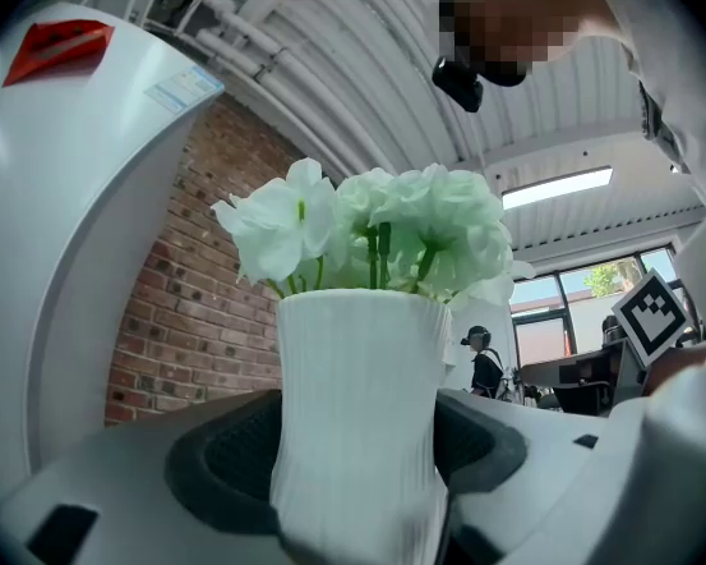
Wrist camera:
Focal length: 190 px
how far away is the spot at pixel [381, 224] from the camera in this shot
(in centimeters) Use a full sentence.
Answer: The distance from the camera to the spot at pixel [381, 224] is 6.7 cm.
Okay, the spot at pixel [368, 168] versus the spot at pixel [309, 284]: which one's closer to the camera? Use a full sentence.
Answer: Comparing how far the spot at pixel [368, 168] and the spot at pixel [309, 284] are from the camera, the nearer is the spot at pixel [309, 284].
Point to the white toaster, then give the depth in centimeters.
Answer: I'd need a view that shows the white toaster, and this one doesn't.
